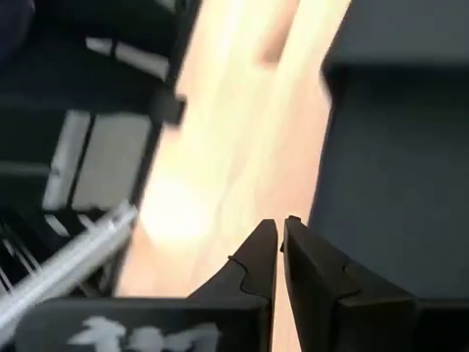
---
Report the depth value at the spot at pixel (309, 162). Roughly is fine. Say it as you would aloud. nineteen centimetres
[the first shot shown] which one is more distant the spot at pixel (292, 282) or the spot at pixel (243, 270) the spot at pixel (292, 282)
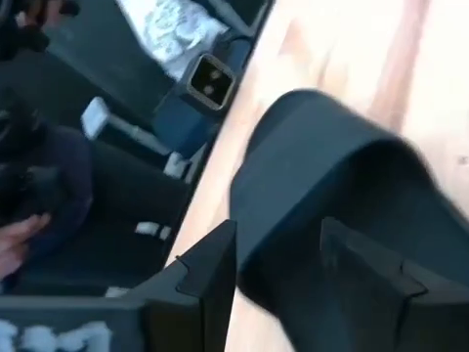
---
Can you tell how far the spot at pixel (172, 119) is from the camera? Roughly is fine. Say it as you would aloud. one hundred twenty-eight centimetres
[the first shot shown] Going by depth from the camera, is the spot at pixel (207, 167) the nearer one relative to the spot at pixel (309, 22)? no
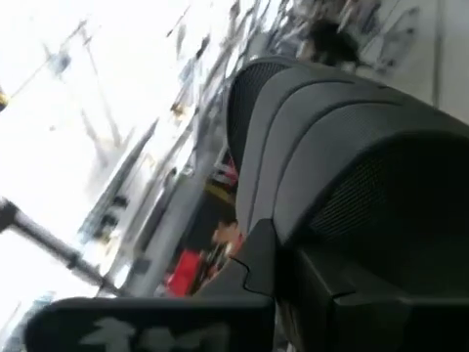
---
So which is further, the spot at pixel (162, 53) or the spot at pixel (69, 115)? the spot at pixel (162, 53)
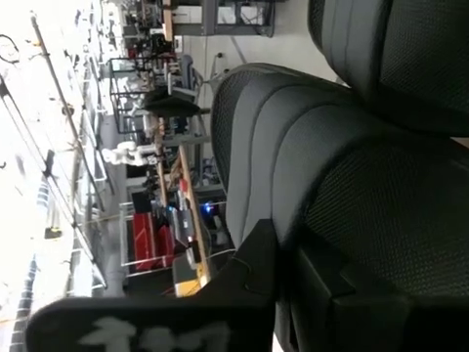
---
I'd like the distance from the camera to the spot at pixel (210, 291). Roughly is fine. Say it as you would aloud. six centimetres
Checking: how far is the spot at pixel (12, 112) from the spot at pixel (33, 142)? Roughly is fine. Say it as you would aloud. forty centimetres
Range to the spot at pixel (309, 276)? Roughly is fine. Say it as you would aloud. seven centimetres
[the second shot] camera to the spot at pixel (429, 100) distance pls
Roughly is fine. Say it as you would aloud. seventeen centimetres
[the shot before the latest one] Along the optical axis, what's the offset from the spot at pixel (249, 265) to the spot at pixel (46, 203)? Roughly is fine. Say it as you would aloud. three hundred twenty centimetres
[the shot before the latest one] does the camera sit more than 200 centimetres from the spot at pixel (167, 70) yes
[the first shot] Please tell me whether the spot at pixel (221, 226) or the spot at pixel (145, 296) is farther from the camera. the spot at pixel (145, 296)
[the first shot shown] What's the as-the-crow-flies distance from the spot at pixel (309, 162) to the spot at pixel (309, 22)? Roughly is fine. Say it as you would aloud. nine centimetres
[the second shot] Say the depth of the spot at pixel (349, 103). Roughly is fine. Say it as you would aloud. twenty-one centimetres
